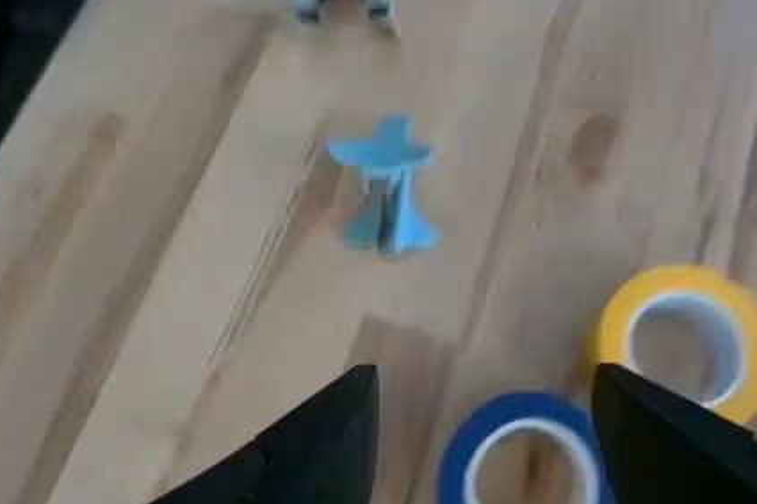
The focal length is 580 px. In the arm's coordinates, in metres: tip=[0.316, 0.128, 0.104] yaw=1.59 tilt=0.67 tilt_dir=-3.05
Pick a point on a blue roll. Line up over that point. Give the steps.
Blue roll: pixel (522, 485)
Spot straight below the gripper: (487, 425)
Offset right in the image ≈ 0.013 m
Offset up in the image ≈ -0.020 m
Image right, in the arm's axes = (cos(yaw), sin(yaw)) = (cos(1.59), sin(1.59)) = (-0.019, 1.000)
Image up, in the arm's axes = (-sin(yaw), cos(yaw)) = (-1.000, -0.019)
Move = offset right × image right + offset up × image up = 0.013 × (-0.019, 1.000) + (-0.020) × (-1.000, -0.019) = (0.020, 0.013) m
New position = tip + move = (0.316, 0.128) + (0.020, 0.013) = (0.336, 0.141) m
Distance to move = √(0.020² + 0.013²) = 0.024 m
Lined up before moving (within 0.02 m)? 0.024 ≥ 0.02, so no
